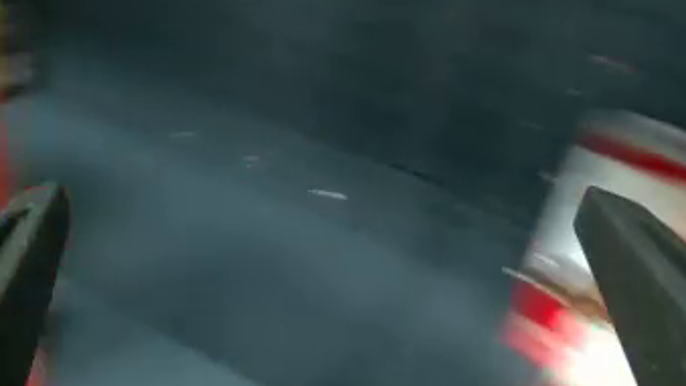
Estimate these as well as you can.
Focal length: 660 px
Depth reading at pixel x=684, y=336? No need to be exact. Write numbers in words.

ninety-five millimetres

I need the depth offset of pixel x=338, y=59 relative to pixel x=569, y=9, please. No need to be exact. Write numbers in words.

seventy millimetres

Who's farther from the camera here, pixel x=43, y=239 or pixel x=314, y=342?

pixel x=314, y=342

For the log: distance between pixel x=338, y=59 and pixel x=569, y=9? No need to be exact. Write numbers in words.

one hundred thirty-six millimetres

What's the as-the-crow-flies distance from pixel x=183, y=162 to pixel x=684, y=336? No need to be exact. Write numbers in words.

four hundred forty-five millimetres

Pixel x=183, y=162 or pixel x=296, y=318: which one is farther away from the camera?

pixel x=183, y=162

